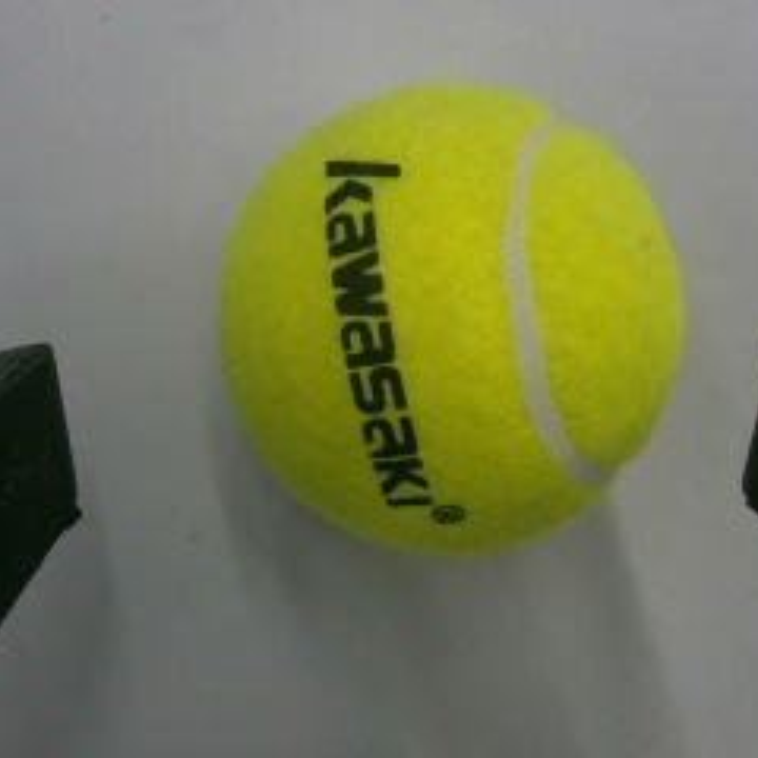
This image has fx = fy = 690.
Width-wise, the ball at pixel (450, 317) comes in at 0.059 m.
The ball at pixel (450, 317) sits 0.075 m from the camera.
